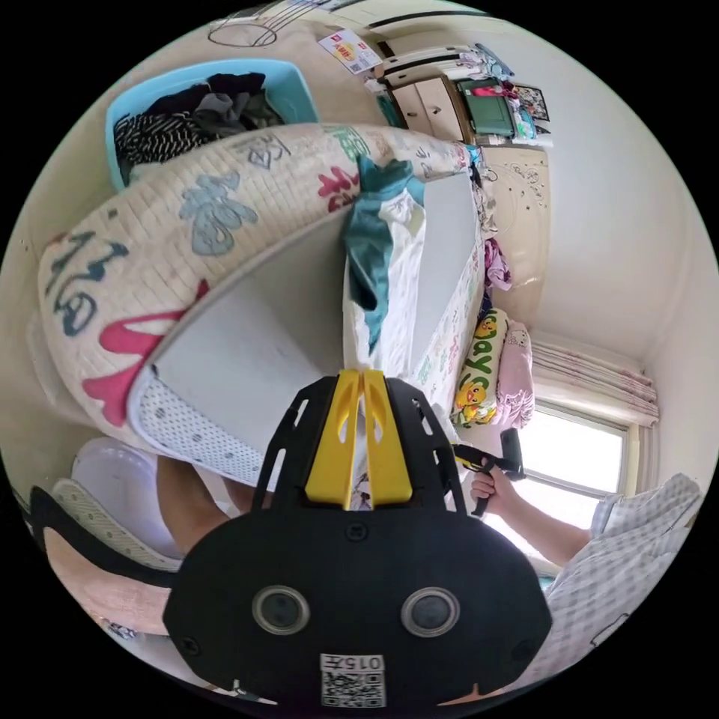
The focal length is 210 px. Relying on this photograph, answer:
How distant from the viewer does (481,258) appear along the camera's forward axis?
1.401m

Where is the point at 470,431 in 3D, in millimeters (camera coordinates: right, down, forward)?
(994, 597, 1748)

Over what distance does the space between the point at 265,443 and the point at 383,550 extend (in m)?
0.248

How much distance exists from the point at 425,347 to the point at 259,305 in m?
0.553

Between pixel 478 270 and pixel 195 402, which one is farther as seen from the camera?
pixel 478 270

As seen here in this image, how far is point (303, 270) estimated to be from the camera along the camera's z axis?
23.5 centimetres

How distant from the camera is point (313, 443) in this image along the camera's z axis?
76 millimetres

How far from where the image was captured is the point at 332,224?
0.253m

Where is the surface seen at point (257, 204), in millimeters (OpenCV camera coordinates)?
(-117, -178, 173)

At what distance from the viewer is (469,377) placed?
141.5 centimetres

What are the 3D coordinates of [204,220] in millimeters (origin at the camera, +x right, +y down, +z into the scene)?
(-151, -139, 135)

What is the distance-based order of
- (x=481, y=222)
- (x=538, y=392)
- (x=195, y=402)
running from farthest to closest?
(x=538, y=392), (x=481, y=222), (x=195, y=402)

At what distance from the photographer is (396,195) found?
0.962 feet

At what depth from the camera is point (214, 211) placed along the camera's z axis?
5.47 inches

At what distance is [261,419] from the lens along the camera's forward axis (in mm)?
234

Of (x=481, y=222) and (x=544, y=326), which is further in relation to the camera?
(x=544, y=326)

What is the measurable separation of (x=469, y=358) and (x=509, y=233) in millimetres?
1274

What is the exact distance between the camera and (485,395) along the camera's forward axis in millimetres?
1300

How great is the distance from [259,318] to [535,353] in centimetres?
255.6

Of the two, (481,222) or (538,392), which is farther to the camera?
(538,392)

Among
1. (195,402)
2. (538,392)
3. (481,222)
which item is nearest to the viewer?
(195,402)

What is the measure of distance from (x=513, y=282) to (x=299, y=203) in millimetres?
2404

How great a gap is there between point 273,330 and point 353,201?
0.846ft
